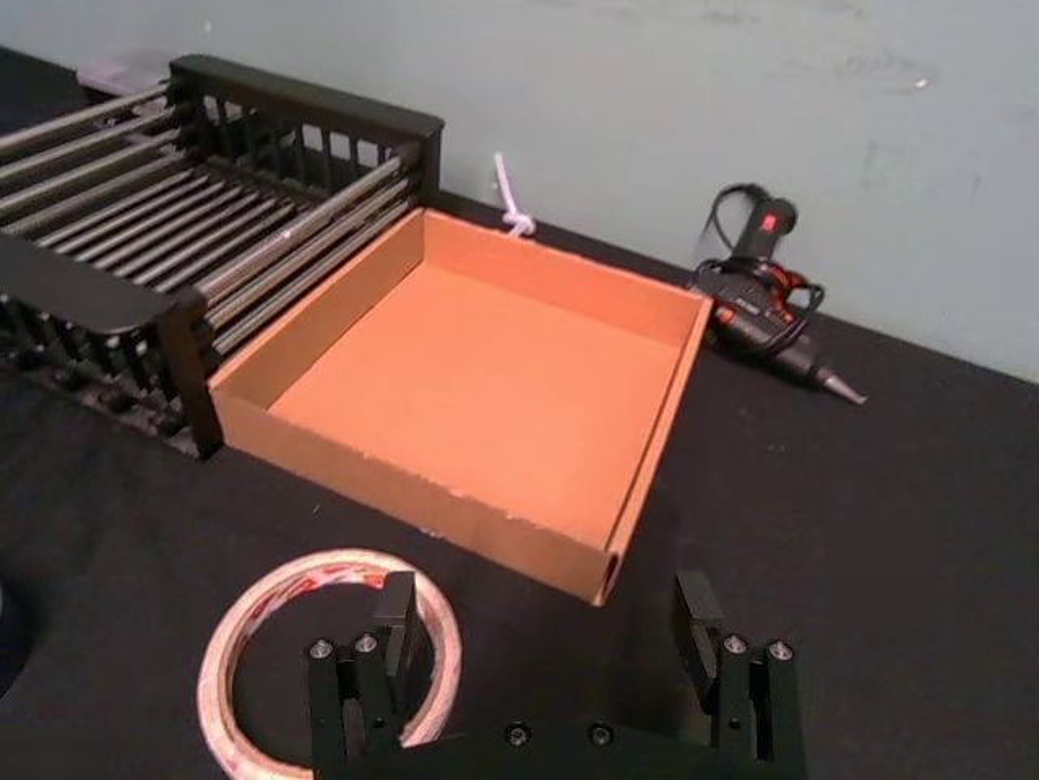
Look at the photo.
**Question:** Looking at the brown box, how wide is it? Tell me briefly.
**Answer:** Roughly 7.9 inches.

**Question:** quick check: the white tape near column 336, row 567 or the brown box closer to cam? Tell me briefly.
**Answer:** The white tape, I think.

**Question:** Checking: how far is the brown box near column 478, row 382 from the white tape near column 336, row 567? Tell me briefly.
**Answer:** Just about 5.4 inches.

